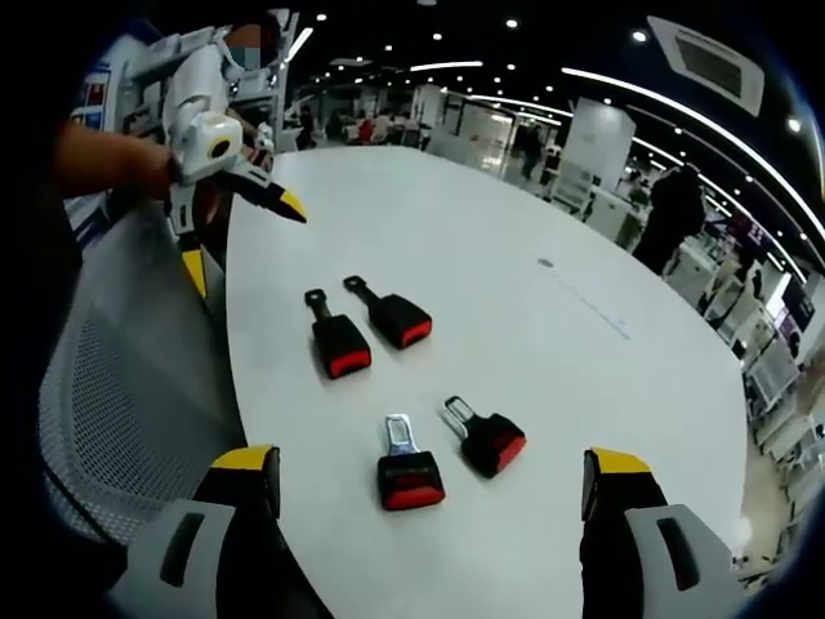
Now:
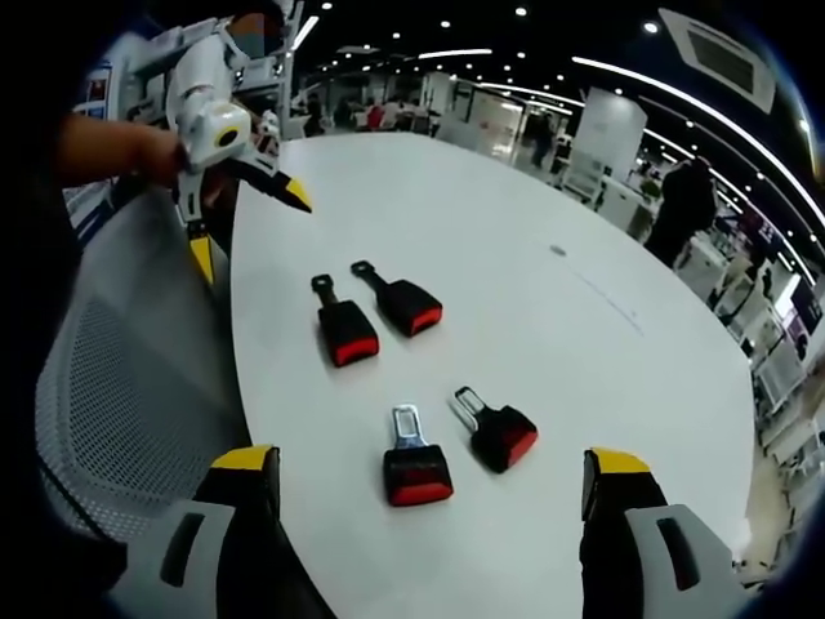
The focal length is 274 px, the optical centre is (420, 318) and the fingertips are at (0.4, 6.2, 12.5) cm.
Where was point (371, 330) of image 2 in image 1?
[364, 343]
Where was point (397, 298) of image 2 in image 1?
[389, 312]
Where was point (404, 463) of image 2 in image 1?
[398, 469]
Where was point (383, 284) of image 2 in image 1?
[375, 298]
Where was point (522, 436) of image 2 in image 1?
[511, 442]
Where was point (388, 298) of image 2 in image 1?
[380, 312]
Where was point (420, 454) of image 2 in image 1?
[413, 460]
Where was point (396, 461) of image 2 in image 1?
[389, 467]
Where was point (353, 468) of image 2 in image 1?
[348, 475]
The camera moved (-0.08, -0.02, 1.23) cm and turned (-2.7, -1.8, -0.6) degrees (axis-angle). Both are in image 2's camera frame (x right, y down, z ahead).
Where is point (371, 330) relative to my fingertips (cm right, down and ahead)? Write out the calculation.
In image 1: (364, 343)
Lens distortion: small
With the camera's turn undone = (364, 343) rotated by (2.7, 1.8, 0.6) degrees = (373, 329)
Parallax in x = 373 - 371 = 2 px, too small to triangulate
Depth ≈ 27.8 cm
Right of the camera = (x - centre x) * depth / focal length = (371 - 420) * 27.8 / 274 = -5.0 cm
Down from the camera = (y - centre y) * depth / focal length = (330 - 318) * 27.8 / 274 = 1.2 cm
From the fingertips = (right, down, depth) - fingertips = (-5.0, 1.2, 27.8) - (0.4, 6.2, 12.5) = (-5.4, -5.0, 15.3) cm
Is that point where the fingertips would close? no
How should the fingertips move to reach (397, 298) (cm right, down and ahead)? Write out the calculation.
In image 1: (389, 312)
Lens distortion: small
With the camera's turn undone = (389, 312) rotated by (2.7, 1.8, 0.6) degrees = (398, 299)
Parallax in x = 398 - 397 = 1 px, too small to triangulate
Depth ≈ 31.6 cm
Right of the camera = (x - centre x) * depth / focal length = (397 - 420) * 31.6 / 274 = -2.7 cm
Down from the camera = (y - centre y) * depth / focal length = (298 - 318) * 31.6 / 274 = -2.3 cm
From the fingertips = (right, down, depth) - fingertips = (-2.7, -2.3, 31.6) - (0.4, 6.2, 12.5) = (-3.1, -8.5, 19.1) cm
Is that point where the fingertips would close? no
